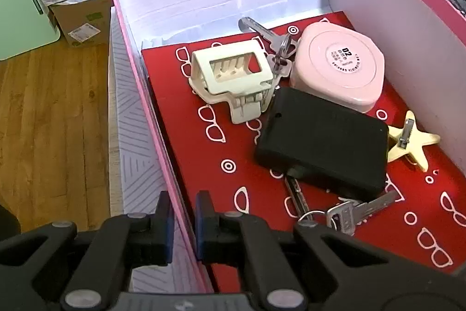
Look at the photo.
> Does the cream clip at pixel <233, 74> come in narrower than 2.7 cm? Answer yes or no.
No.
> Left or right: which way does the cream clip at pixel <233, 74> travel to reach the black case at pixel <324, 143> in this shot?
Right.
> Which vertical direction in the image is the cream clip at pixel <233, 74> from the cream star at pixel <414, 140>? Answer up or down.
Up.
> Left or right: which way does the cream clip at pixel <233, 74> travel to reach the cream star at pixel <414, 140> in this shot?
Right.
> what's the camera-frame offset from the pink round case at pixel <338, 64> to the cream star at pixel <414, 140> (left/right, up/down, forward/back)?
Right: 5.5 cm / down: 5.8 cm / back: 2.8 cm.
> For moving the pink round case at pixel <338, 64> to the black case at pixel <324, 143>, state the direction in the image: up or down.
Down.
